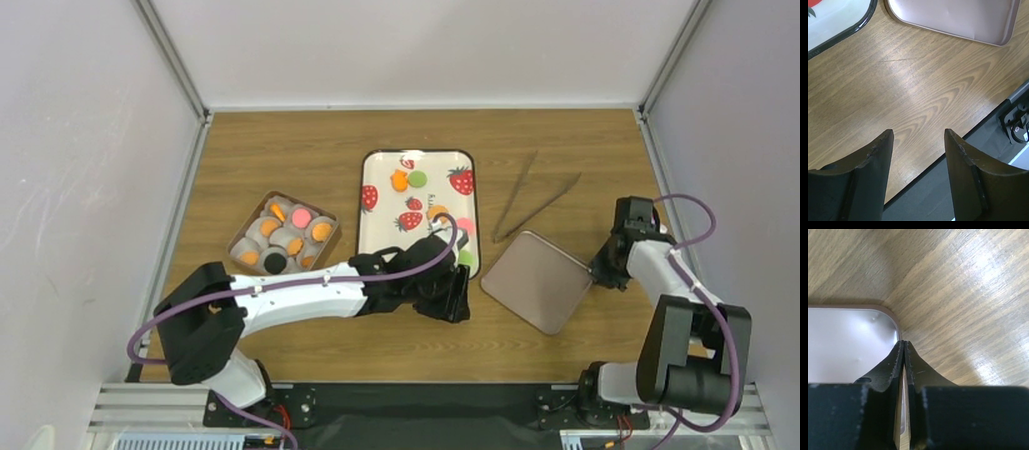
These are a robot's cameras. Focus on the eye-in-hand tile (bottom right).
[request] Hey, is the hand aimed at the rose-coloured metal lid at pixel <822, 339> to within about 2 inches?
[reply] no
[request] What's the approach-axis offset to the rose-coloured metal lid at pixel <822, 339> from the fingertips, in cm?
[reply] about 2.8 centimeters
